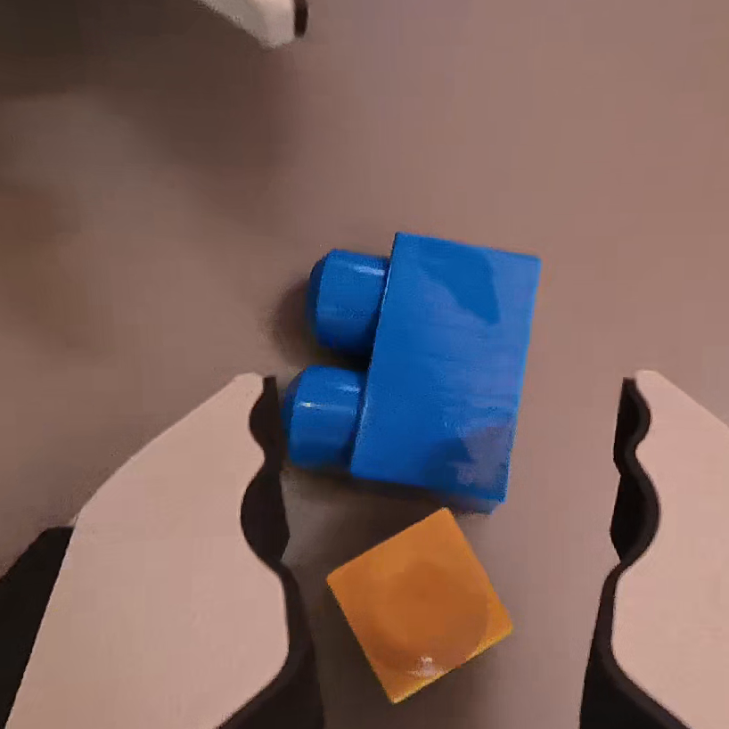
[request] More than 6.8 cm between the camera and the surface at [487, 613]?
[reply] Yes
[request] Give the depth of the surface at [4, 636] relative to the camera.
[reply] 7.9 cm
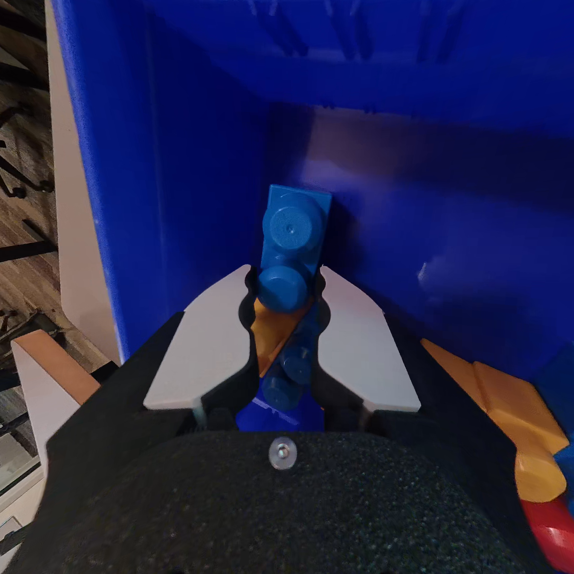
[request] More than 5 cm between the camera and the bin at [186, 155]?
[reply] Yes
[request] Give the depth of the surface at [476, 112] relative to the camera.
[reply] 10.2 cm
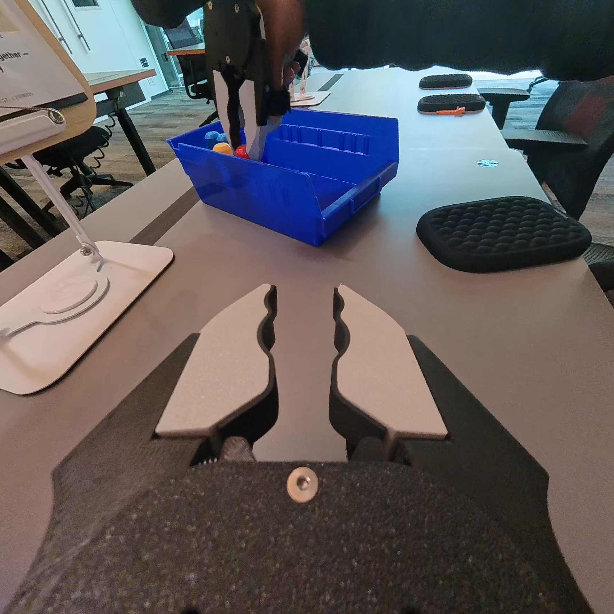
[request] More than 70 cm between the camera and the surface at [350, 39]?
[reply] No
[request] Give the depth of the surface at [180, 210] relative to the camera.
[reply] 45.9 cm
